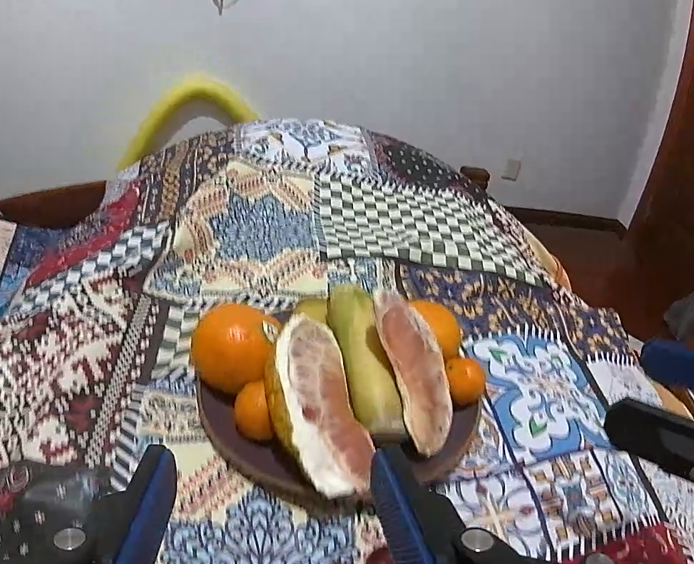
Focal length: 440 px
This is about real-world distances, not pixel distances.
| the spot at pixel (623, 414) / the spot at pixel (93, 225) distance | 61.1 cm |
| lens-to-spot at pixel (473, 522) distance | 22.4 cm |
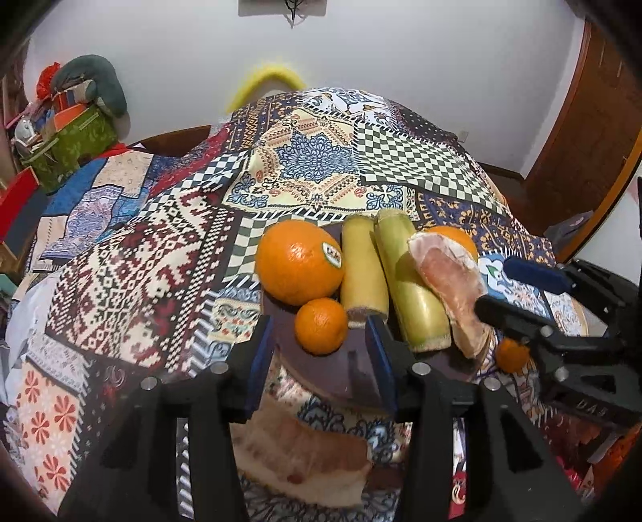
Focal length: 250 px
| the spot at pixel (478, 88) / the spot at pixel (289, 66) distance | 115.9 cm |
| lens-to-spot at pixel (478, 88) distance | 104.3 cm |
